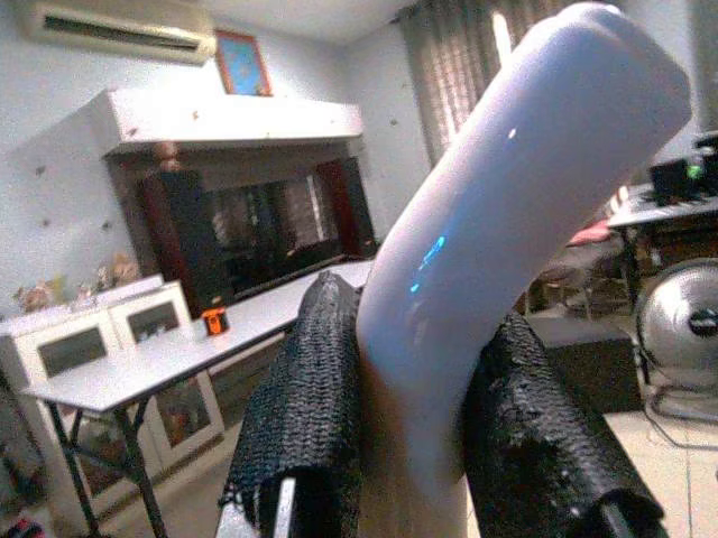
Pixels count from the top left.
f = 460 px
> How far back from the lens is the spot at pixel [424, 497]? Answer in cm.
Around 7 cm.
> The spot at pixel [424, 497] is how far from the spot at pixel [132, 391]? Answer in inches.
roughly 44 in
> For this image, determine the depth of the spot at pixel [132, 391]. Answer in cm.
The spot at pixel [132, 391] sits about 102 cm away.
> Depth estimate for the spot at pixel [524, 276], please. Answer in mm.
I'd estimate 69 mm.
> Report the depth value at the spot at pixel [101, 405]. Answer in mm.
I'd estimate 984 mm.
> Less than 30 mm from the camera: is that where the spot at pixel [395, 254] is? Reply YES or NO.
NO
